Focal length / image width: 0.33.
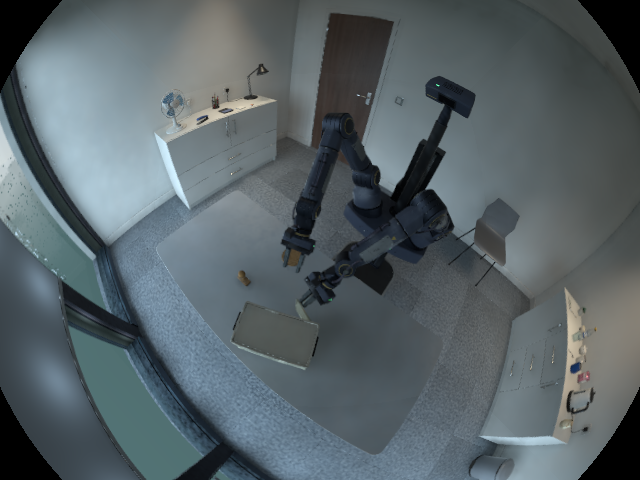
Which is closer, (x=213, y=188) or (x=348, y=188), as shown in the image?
(x=213, y=188)

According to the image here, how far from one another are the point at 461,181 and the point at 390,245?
198.0cm

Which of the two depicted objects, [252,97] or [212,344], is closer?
[212,344]

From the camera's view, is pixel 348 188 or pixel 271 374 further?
pixel 348 188

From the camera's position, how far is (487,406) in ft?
3.582

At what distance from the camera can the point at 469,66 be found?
1104 mm

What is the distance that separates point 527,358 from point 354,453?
1.735 meters

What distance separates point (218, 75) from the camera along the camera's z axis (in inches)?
62.61

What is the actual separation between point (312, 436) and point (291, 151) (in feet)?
10.563

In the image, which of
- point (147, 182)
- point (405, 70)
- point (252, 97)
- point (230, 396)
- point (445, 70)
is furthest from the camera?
point (252, 97)

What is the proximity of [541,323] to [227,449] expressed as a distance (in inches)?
112.09

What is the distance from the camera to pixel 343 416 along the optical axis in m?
0.585

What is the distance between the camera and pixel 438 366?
136.6 cm

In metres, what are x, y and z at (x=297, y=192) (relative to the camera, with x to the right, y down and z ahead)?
(-0.253, -0.535, 2.339)

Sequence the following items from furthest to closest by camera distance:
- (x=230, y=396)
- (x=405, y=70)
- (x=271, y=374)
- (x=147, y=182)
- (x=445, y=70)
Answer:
(x=147, y=182), (x=405, y=70), (x=445, y=70), (x=230, y=396), (x=271, y=374)

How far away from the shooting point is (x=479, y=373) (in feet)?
4.289

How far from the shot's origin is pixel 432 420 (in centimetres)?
107.8

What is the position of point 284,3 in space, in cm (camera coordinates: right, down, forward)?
(-41.8, -278.5, 133.9)

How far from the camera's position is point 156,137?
1464 millimetres

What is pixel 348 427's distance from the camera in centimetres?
55.8

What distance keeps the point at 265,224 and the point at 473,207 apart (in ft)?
7.320

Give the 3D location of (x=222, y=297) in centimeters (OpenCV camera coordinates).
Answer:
(-40.9, 24.1, 80.3)

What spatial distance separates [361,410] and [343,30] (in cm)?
310.8
